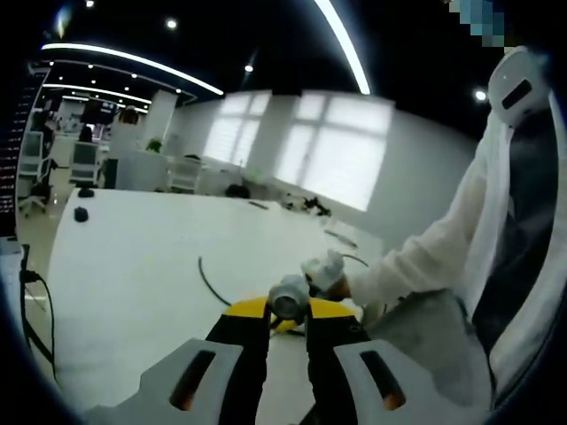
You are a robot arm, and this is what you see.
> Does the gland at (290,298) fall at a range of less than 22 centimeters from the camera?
yes
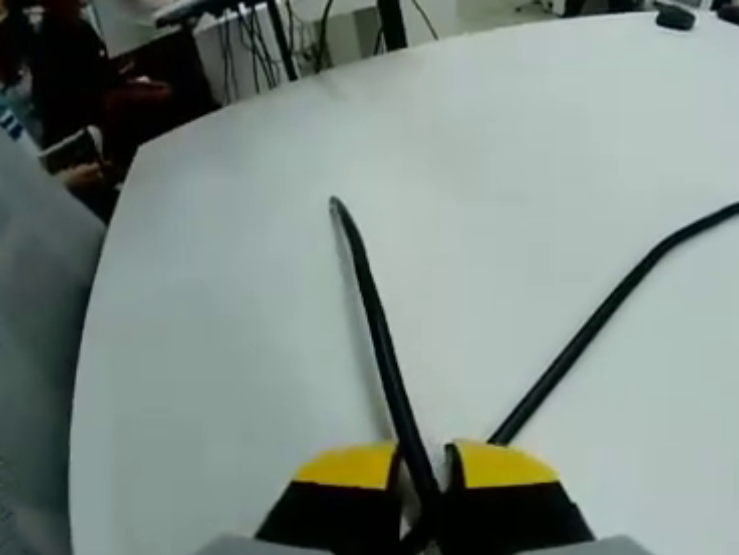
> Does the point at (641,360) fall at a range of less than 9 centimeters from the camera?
no
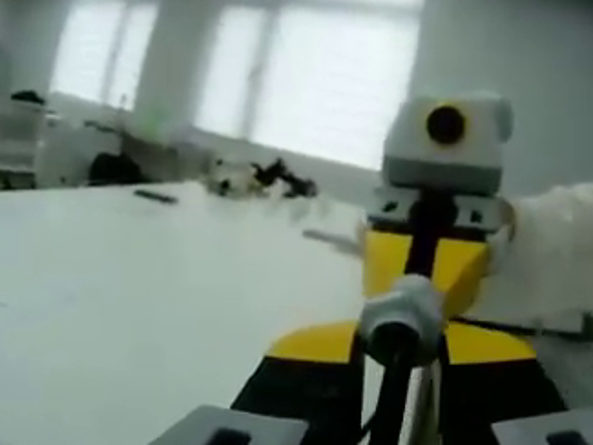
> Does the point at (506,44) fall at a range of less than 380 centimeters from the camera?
yes
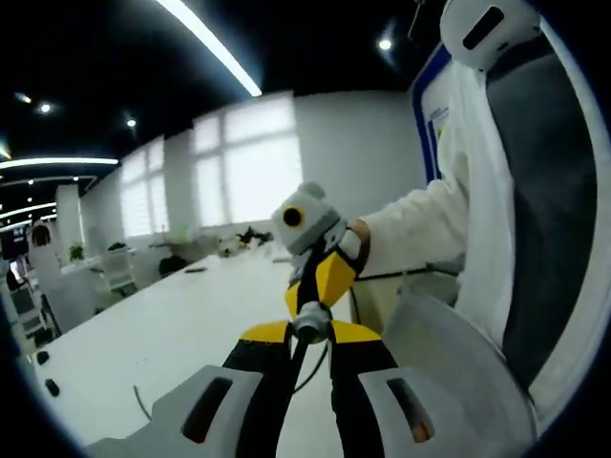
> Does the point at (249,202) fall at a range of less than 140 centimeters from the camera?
no
